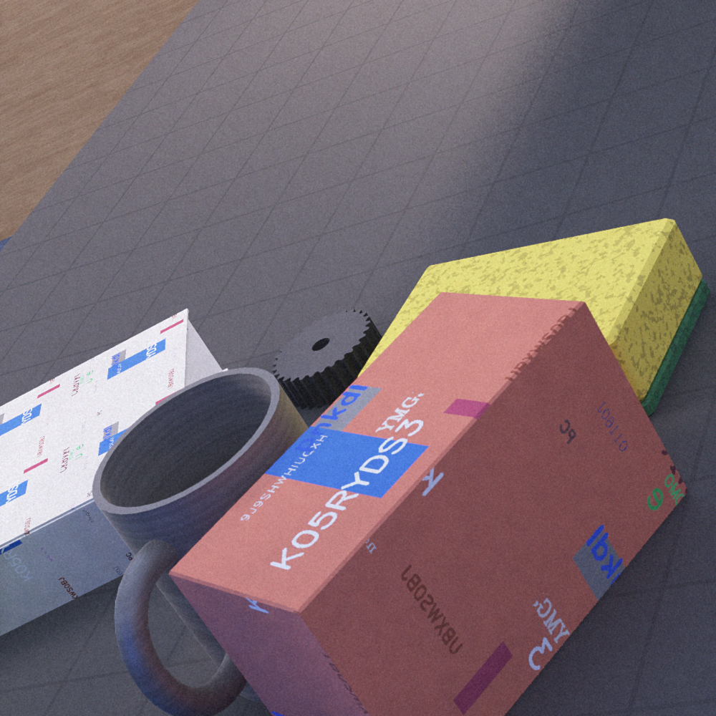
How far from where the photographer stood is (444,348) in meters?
0.552

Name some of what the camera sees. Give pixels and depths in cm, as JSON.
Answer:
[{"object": "box", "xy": [439, 519], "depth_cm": 50.5}]

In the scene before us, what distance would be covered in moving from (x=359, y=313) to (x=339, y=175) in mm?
186

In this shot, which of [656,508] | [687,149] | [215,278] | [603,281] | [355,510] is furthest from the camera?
[215,278]

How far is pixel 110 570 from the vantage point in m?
0.702

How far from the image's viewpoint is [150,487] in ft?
1.980

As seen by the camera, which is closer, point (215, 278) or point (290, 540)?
point (290, 540)

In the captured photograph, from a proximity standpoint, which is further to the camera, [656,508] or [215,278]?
[215,278]

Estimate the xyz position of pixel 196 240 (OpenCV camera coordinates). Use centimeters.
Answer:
(-8.3, -6.0, 94.3)

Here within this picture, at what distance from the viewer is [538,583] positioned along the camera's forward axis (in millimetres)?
530

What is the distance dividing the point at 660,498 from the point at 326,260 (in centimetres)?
31.5

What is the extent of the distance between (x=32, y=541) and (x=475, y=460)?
243mm

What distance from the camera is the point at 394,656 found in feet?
1.637

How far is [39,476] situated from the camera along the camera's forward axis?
2.383 feet

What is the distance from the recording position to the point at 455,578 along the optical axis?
51.0 centimetres

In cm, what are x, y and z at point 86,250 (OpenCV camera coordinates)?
(-14.9, -5.9, 101.4)

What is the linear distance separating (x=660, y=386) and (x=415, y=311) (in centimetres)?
10.5

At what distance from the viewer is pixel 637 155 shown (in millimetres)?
770
